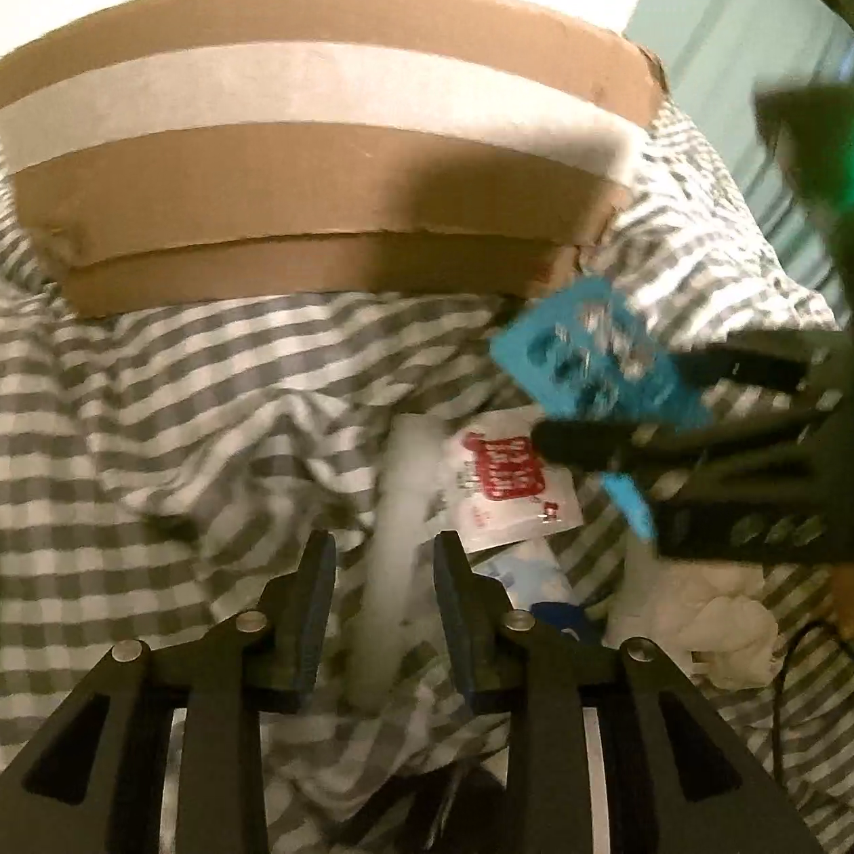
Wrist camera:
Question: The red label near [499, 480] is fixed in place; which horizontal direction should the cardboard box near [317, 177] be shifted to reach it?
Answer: Right.

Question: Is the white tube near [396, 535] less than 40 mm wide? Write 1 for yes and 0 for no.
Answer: 1

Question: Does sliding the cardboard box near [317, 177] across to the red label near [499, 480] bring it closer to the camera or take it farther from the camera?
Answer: Farther.

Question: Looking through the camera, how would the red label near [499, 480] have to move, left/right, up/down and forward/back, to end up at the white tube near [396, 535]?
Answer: 52 mm to the left, 23 mm down and 15 mm back.

